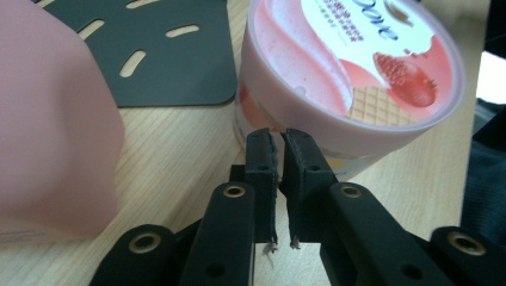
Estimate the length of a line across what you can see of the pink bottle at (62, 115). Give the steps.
True size ≈ 7.9 cm
Edges: (62, 24), (62, 238)
Size in the image = 238 - 24 = 214 px
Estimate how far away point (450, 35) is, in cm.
24.5
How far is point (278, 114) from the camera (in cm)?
9.4
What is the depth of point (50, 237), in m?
0.103
